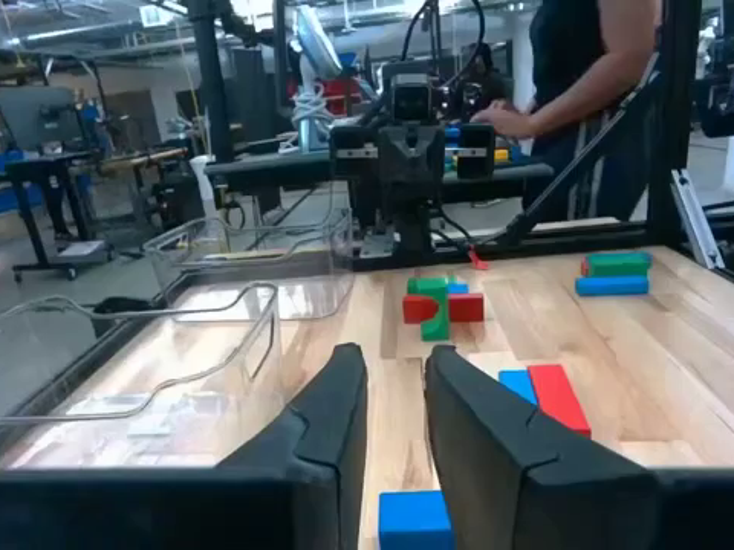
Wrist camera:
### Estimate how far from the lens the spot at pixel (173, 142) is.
4.16 m

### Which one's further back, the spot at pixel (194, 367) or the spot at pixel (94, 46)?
the spot at pixel (94, 46)

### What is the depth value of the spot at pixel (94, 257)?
3.61 m

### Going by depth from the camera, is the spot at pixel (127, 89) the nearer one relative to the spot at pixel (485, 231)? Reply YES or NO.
NO

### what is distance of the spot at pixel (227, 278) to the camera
0.75 m

